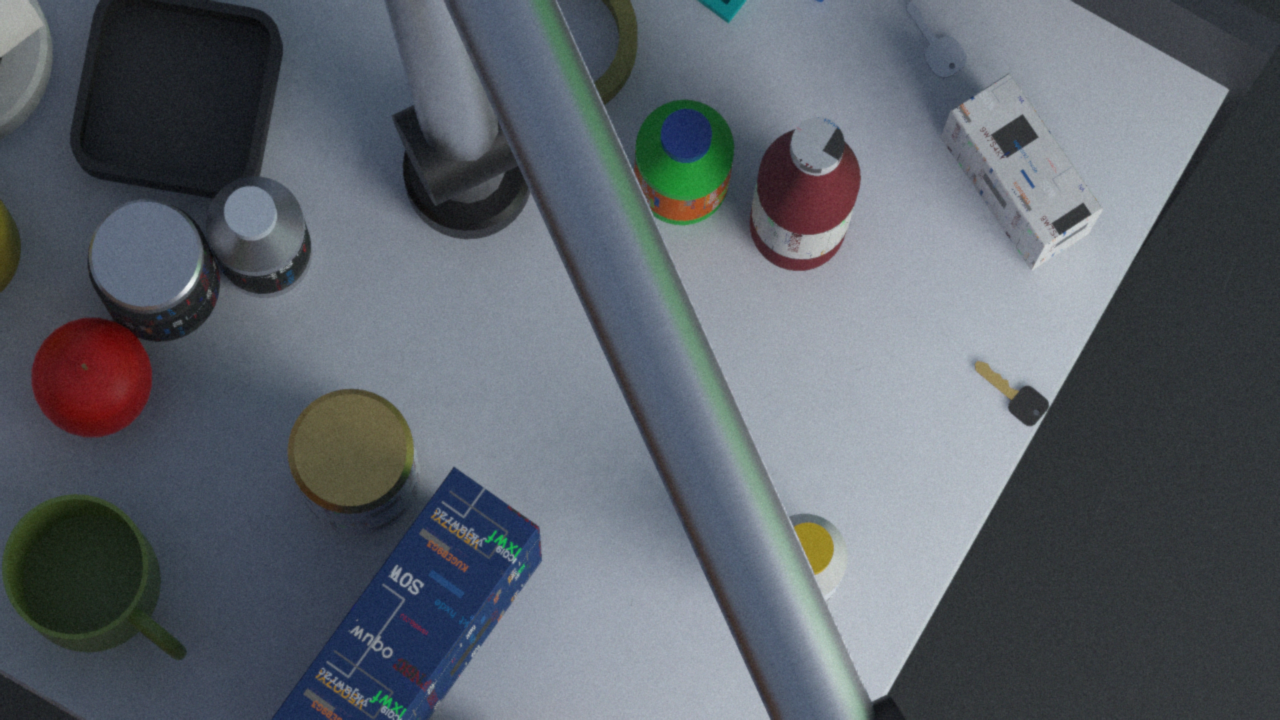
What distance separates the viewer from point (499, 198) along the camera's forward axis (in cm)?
263.3

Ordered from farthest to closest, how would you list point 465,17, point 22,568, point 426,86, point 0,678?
point 0,678
point 22,568
point 426,86
point 465,17

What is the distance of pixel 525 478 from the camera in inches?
103.96

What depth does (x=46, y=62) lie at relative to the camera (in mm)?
2652

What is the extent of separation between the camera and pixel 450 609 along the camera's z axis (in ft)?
8.07

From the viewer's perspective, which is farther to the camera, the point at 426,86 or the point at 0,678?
the point at 0,678

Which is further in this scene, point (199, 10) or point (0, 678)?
point (0, 678)

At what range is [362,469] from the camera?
99.57 inches

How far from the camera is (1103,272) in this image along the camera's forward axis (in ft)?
8.75

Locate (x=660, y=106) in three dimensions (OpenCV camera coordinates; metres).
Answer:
(0.012, -0.151, 2.588)

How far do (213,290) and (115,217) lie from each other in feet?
0.29

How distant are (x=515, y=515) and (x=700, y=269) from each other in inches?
10.39

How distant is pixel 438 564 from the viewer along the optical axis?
2.47 metres

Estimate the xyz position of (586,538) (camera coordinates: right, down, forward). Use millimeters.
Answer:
(-33, 109, 2635)

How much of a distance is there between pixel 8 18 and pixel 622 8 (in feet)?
1.25

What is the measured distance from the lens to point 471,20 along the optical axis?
192.0 cm

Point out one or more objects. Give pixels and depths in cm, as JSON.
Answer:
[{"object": "key", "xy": [1019, 399], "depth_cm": 264.9}, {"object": "bottle", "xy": [804, 196], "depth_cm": 249.8}]

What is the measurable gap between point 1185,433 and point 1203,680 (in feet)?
0.62
